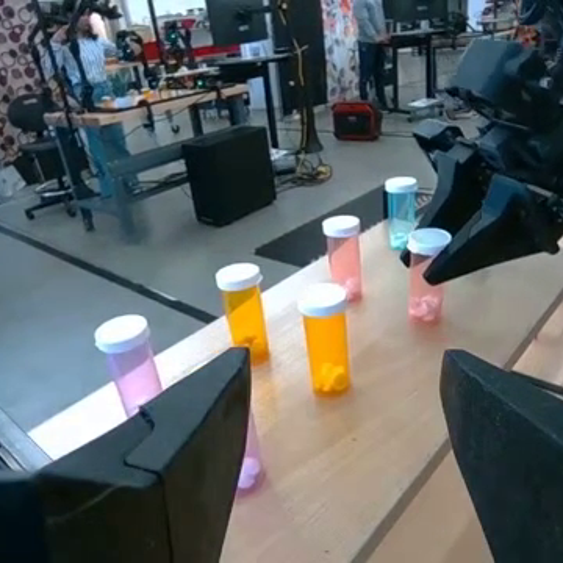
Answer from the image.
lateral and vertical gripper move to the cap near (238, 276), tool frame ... Left 5.3 cm, down 4.2 cm.
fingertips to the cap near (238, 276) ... 20.0 cm.
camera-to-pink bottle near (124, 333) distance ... 25.5 cm.
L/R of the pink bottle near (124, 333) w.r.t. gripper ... Left.
